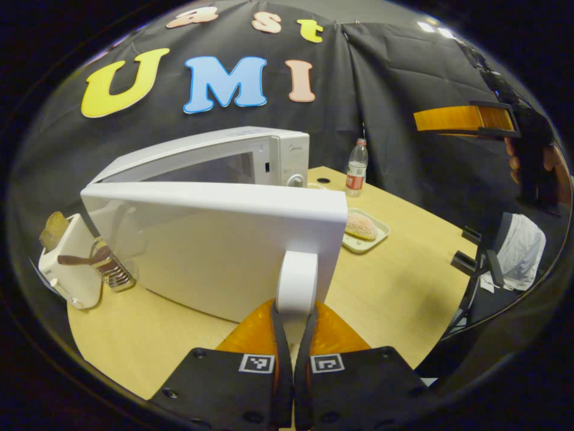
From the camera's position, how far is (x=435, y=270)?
13.56 inches

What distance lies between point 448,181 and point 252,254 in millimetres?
1039

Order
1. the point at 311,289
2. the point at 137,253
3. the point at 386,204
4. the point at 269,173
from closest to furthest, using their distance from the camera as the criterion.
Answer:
1. the point at 311,289
2. the point at 137,253
3. the point at 269,173
4. the point at 386,204

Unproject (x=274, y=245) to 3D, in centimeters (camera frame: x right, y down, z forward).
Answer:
(-0.9, 2.5, 13.8)

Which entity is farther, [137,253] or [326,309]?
[137,253]

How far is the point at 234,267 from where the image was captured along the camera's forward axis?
0.531 ft

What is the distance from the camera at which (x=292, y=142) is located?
35.1 centimetres

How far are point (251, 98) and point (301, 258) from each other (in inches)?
32.03

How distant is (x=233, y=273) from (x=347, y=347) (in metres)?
0.127

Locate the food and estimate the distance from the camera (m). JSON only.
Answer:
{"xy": [360, 225], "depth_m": 0.452}

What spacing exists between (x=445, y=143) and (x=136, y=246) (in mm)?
1215

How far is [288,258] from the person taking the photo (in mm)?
131

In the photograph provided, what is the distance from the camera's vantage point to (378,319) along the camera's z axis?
262 millimetres

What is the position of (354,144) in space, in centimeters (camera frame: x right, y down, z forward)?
(41.1, -49.5, 104.3)

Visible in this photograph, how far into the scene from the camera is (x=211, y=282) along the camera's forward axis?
0.614 feet

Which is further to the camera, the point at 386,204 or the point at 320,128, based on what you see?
the point at 320,128

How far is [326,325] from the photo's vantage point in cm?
9.6

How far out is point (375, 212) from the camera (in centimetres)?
57.7

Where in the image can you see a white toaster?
[79,282]
